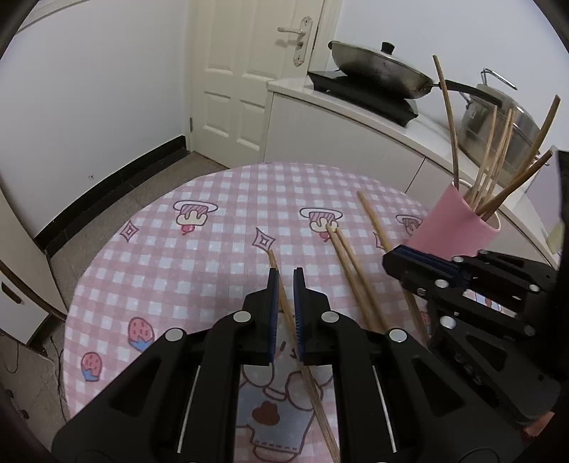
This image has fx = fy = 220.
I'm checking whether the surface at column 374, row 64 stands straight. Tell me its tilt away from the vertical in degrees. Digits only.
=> 24
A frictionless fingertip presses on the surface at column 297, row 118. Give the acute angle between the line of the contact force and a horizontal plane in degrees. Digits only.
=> 1
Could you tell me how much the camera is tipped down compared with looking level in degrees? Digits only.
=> 49
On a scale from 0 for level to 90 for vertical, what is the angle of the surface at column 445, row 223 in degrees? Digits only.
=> 90
